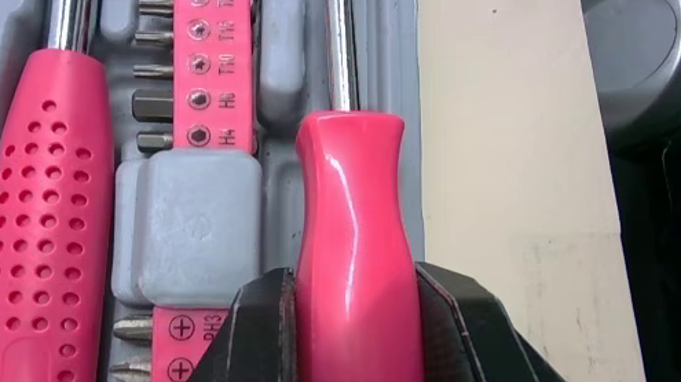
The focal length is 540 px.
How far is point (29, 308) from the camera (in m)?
0.093
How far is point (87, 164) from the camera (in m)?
0.100
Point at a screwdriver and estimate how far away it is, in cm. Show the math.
Location: (350, 182)
Opposite edges: (299, 265), (414, 263)
Apparent size = √((414 − 299)² + (265 − 263)²) = 115 px
Real size ≈ 1.9 cm
Depth = focal length × real size / apparent size = 540 × 1.9 / 115 = 8.9 cm
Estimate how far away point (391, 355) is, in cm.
8.0
